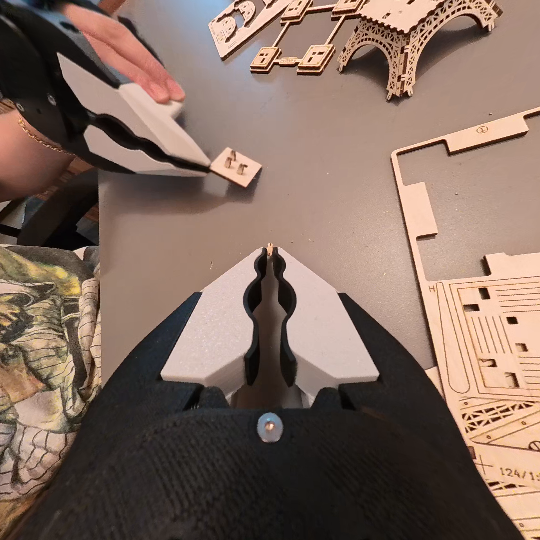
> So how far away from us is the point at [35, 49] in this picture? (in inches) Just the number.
5.4
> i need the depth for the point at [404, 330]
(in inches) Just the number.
4.6
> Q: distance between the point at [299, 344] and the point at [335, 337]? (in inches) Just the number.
0.5
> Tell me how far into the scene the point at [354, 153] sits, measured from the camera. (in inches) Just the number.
6.2
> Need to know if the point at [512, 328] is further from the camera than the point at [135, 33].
Nope.
